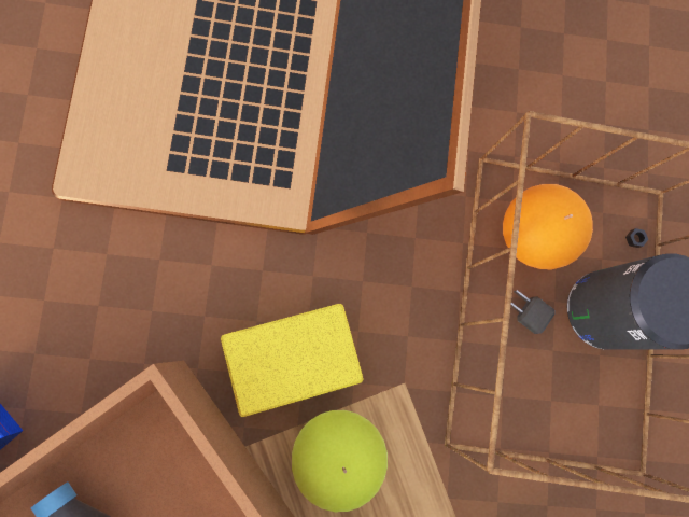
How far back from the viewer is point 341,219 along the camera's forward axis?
1.530 feet

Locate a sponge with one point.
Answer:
(291, 360)

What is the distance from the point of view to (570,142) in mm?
578

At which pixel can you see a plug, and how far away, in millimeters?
[534, 313], 531 millimeters

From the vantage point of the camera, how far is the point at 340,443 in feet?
1.46

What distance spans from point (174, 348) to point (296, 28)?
31.6 cm

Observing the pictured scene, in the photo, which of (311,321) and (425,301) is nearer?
(311,321)

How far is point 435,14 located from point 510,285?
198mm

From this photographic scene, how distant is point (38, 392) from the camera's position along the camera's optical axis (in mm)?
494

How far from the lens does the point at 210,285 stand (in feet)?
1.71

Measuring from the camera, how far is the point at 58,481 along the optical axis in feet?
1.58

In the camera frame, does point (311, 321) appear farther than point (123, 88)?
No

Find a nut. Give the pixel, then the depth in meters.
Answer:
(640, 235), 0.566 meters

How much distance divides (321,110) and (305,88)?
0.084ft

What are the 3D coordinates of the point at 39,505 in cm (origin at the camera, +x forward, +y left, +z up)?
(44.1, 23.0, -18.6)

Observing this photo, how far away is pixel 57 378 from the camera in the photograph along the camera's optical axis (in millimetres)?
497

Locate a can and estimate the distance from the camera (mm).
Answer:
[634, 305], 444 mm

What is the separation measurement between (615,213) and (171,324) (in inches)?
17.01

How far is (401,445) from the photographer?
516mm

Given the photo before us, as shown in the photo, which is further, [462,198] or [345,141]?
[462,198]

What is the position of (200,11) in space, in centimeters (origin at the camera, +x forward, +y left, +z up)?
(54.6, 13.4, 23.1)
